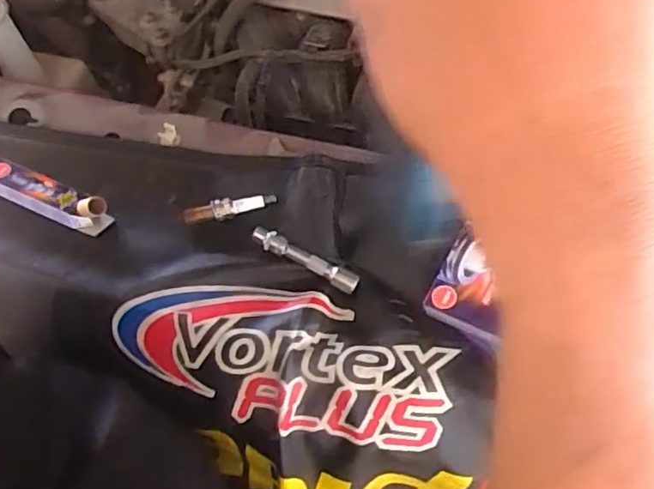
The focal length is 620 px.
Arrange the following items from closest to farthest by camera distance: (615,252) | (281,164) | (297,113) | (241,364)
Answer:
1. (615,252)
2. (241,364)
3. (281,164)
4. (297,113)

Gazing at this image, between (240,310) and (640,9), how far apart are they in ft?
1.253

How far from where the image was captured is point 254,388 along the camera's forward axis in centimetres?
47.1

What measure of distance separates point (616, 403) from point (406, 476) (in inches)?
14.98

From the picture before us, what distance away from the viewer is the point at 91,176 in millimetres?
536

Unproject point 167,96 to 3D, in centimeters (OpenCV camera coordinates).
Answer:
(-17.7, -16.4, 68.0)

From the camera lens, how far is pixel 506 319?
0.481ft

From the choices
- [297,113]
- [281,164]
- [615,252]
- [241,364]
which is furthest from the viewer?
[297,113]

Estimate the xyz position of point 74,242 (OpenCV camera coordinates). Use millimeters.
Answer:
(-212, -2, 512)

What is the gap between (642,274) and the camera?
0.433ft

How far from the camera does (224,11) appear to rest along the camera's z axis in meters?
0.681

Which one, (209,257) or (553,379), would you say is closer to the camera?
(553,379)

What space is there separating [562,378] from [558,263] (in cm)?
2.9

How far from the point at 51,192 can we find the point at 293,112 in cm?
27.4

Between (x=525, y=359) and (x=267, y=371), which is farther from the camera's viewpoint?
(x=267, y=371)

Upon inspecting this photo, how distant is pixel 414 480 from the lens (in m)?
0.496

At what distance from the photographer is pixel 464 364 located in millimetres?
450

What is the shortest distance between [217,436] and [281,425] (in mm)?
112

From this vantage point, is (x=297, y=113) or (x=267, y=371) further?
(x=297, y=113)

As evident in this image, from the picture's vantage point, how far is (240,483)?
600 millimetres

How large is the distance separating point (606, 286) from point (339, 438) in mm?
368

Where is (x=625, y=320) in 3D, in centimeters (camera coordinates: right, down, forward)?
(6.4, 1.6, 13.4)

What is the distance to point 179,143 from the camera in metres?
0.543
